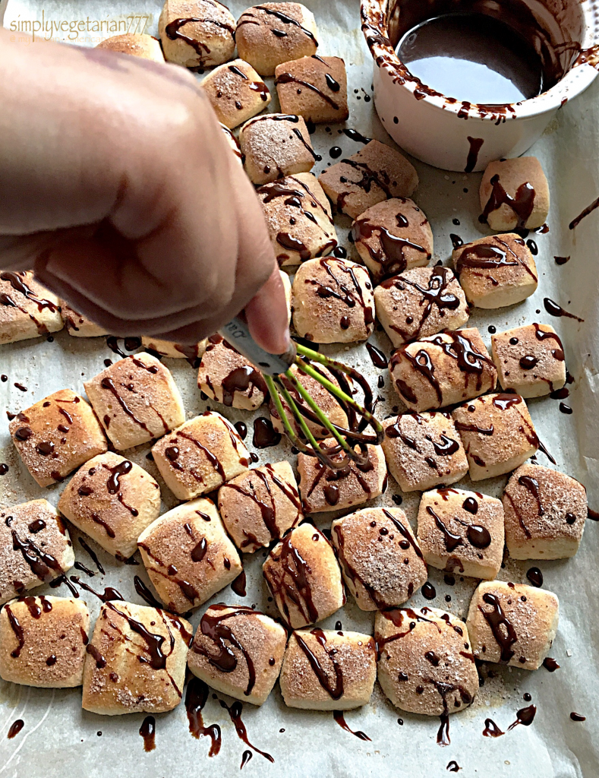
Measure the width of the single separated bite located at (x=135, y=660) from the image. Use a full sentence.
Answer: The true width of the single separated bite located at (x=135, y=660) is 3.5 cm.
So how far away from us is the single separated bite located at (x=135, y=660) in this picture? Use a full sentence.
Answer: The picture puts the single separated bite located at (x=135, y=660) at a depth of 32.8 cm.
